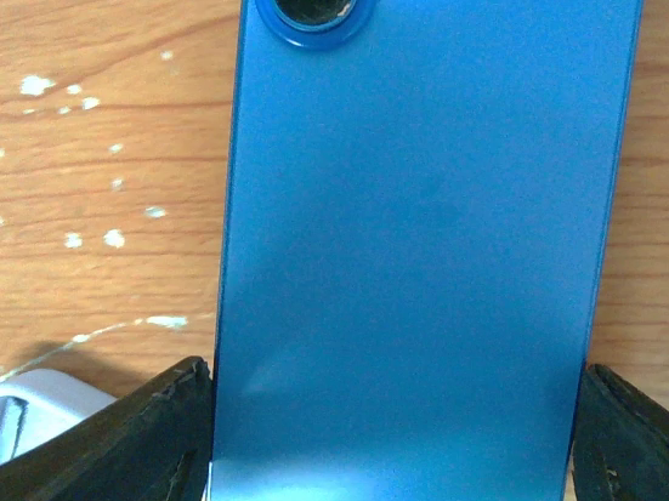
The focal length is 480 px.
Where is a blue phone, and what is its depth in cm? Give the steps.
Location: (426, 233)
Edge pixels: (227, 205), (605, 234)
Size in the image = sqrt((605 - 227)^2 + (234 - 205)^2) = 379 px
True size ≈ 6.9 cm
Distance from the camera = focal length * true size / size in the image = 480 * 6.9 / 379 = 8.7 cm
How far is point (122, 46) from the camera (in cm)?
11.3
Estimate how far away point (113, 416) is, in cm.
6.7
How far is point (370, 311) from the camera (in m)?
0.087
